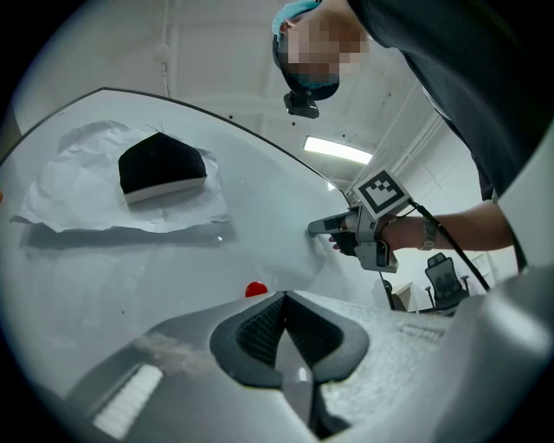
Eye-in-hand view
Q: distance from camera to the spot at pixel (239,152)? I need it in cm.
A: Approximately 28.9 centimeters.
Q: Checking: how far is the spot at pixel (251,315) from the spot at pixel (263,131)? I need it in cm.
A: ~262.1 centimeters
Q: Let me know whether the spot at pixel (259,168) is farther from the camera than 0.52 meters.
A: No
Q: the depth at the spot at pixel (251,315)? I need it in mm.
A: Its depth is about 64 millimeters.
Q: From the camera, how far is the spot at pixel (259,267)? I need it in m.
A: I'd estimate 0.172 meters.
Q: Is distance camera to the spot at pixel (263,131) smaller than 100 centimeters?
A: No
